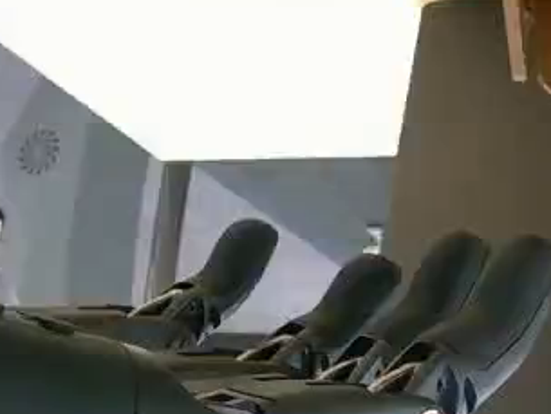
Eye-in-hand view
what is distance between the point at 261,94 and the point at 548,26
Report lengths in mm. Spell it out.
three hundred sixty-one millimetres

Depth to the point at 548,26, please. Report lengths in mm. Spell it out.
two hundred three millimetres

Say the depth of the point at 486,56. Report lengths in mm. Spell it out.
three hundred sixty millimetres

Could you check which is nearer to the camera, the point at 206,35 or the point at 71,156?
the point at 206,35

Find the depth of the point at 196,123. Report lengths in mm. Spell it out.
six hundred nineteen millimetres

